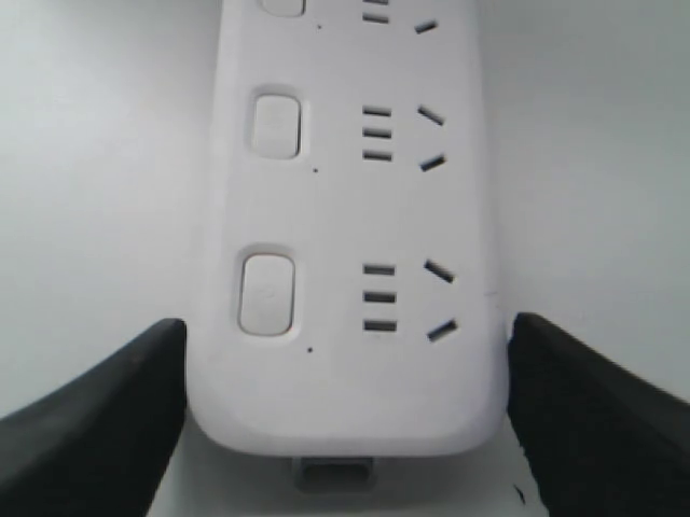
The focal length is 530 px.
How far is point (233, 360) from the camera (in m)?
0.110
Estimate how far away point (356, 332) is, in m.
0.116
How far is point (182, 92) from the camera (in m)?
0.159
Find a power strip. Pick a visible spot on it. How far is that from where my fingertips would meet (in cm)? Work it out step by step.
Where the fingertips would meet: at (350, 375), depth ≈ 12.0 cm
Power strip: at (348, 338), depth ≈ 11.5 cm
Forward = object depth − fingertip depth = 11.5 − 12.0 = -0.5 cm
Right of the fingertips ≈ 0.0 cm
Down from the fingertips ≈ -0.9 cm
Distance = √(forward² + right² + down²) = √((-0.5)² + 0.0² + (-0.9)²) = 1.0 cm
